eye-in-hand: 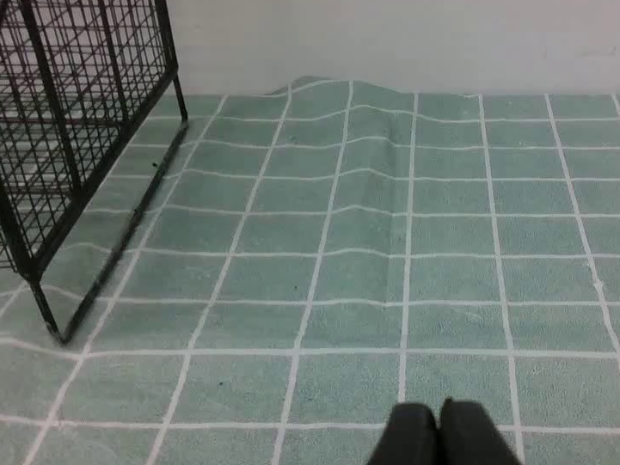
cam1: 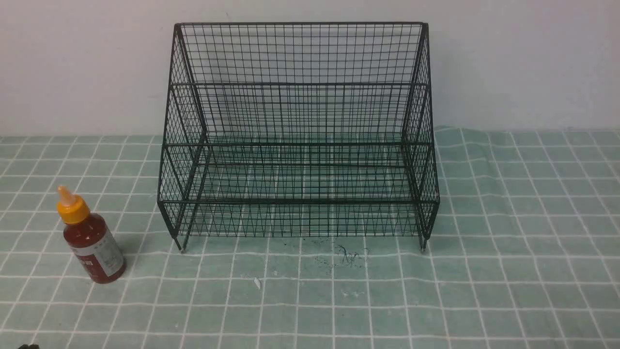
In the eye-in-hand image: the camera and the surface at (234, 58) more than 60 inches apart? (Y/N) N
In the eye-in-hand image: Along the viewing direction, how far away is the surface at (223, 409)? about 13.9 inches
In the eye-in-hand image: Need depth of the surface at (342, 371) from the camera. about 14.5 inches
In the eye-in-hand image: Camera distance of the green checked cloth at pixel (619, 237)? about 17.5 inches
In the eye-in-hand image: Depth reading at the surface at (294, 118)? about 23.1 inches
